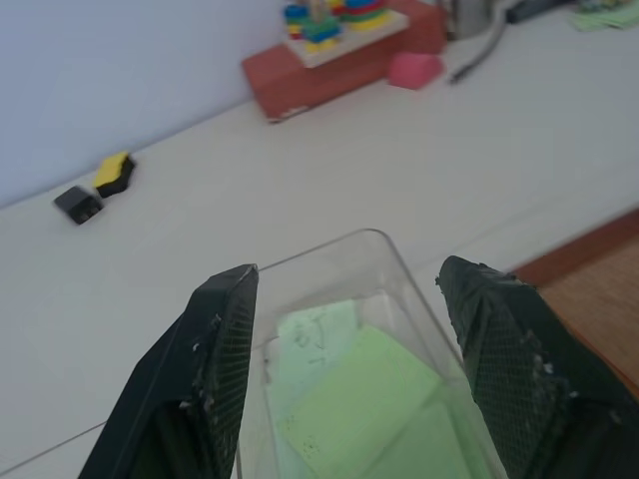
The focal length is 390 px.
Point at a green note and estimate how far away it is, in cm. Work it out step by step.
Position in the image: (369, 396)
Edges: (323, 378), (392, 438)
Size in the image = sqrt((392 - 323)^2 + (438 - 378)^2) = 91 px
Actual size ≈ 4.9 cm
Distance from the camera = focal length * actual size / size in the image = 390 * 4.9 / 91 = 21.0 cm
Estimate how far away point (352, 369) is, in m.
0.215
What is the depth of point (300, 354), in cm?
23.9
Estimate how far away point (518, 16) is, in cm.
51.0
